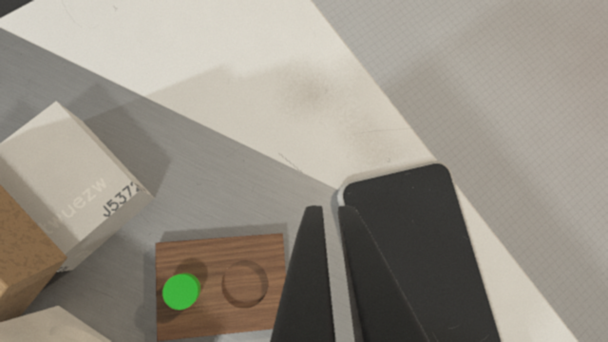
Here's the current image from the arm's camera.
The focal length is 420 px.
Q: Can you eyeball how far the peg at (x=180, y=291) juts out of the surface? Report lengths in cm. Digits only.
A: 1.3
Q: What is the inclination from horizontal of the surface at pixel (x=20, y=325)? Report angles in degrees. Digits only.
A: 90
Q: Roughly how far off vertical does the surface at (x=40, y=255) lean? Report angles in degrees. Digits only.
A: 31
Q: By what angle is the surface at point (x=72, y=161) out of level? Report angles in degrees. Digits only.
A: 0
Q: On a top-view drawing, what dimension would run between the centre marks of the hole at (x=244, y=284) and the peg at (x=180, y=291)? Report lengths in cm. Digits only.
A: 3.4
